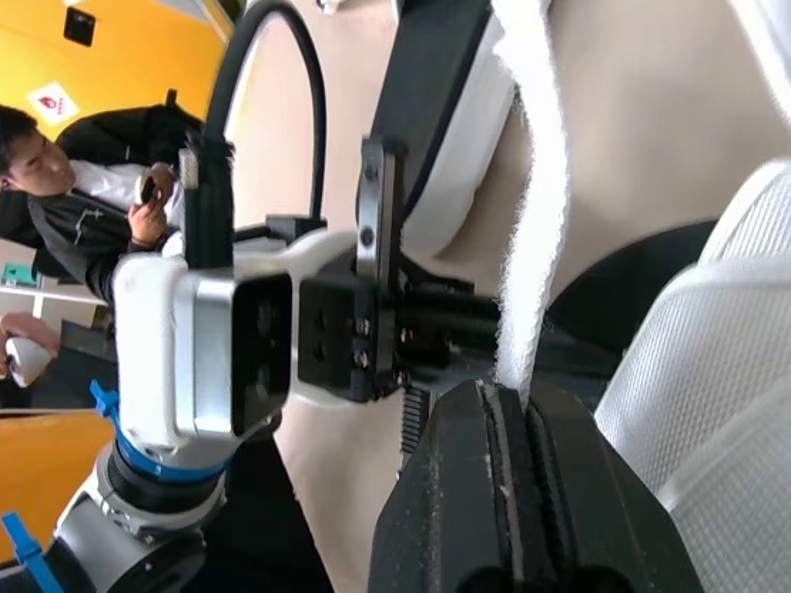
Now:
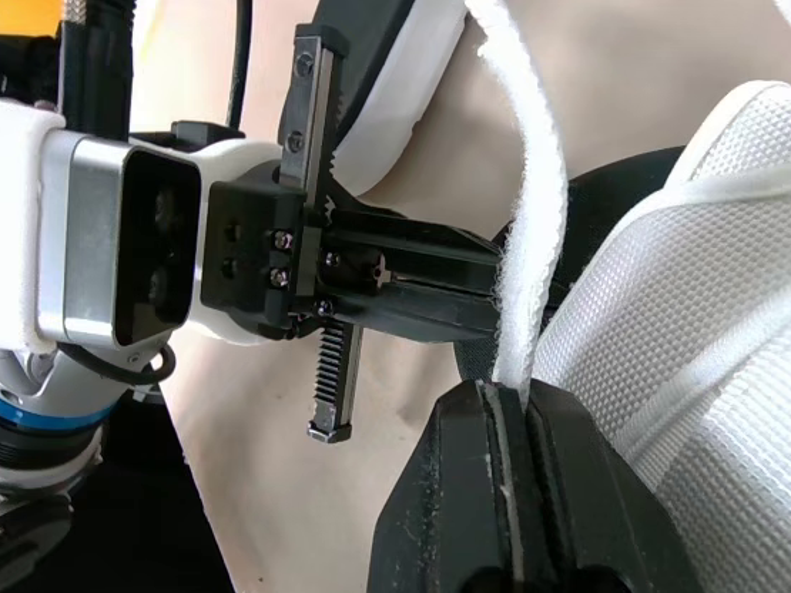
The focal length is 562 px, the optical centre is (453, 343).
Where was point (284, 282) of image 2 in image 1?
[366, 362]
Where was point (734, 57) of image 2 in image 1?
[774, 112]
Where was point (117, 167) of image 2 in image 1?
[228, 299]
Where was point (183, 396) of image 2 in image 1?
[291, 440]
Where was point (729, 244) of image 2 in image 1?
[749, 326]
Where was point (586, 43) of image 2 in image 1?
[630, 103]
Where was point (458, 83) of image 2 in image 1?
[514, 143]
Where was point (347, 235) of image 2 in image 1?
[417, 313]
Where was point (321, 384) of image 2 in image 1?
[405, 441]
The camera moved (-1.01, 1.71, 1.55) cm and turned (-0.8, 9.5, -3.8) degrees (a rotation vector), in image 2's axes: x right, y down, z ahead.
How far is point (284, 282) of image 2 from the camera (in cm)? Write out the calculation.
In image 1: (366, 362)
Lens distortion: small
Corrected for the turn = (366, 362) rotated by (0.8, -9.5, 3.8) degrees = (266, 346)
Shift in y = 346 − 282 = 64 px
Pixels from centre = 346 − 343 = 3 px
Depth = (focal length × move down − pixels from centre × move ahead) ÷ shift = (562 × 1.71 − 3 × 1.55) ÷ 64 = (961.02 − 4.65) ÷ 64 = 956.37 ÷ 64 = 14.9 cm
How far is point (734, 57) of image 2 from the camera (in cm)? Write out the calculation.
In image 1: (774, 112)
Lens distortion: small
Corrected for the turn = (774, 112) rotated by (0.8, -9.5, 3.8) degrees = (675, 138)
Shift in y = 138 − 57 = 81 px
Pixels from centre = 138 − 343 = -205 px
Depth = (focal length × move down − pixels from centre × move ahead) ÷ shift = (562 × 1.71 − (-205) × 1.55) ÷ 81 = (961.02 − (-317.75)) ÷ 81 = 1278.77 ÷ 81 = 15.8 cm
